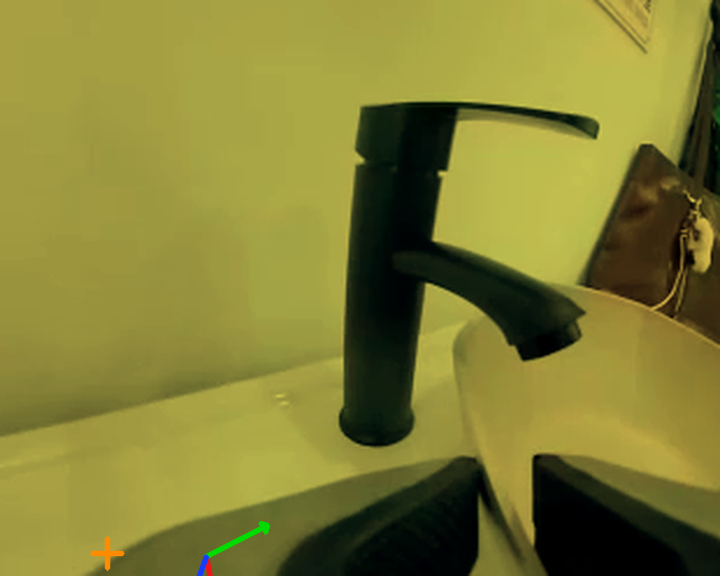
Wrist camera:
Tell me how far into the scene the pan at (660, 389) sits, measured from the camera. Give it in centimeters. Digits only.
19.4
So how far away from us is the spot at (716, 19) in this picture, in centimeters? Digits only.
27.6
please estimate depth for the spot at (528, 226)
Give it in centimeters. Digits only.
34.6
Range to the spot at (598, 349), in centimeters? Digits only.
21.0
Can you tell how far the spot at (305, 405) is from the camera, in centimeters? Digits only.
22.5
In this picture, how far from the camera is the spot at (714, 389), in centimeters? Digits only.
16.6
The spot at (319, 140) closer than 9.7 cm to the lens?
no
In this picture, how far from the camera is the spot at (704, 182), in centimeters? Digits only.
37.1
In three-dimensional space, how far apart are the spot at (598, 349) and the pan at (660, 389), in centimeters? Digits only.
6.6
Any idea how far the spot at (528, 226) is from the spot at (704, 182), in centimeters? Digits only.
38.3
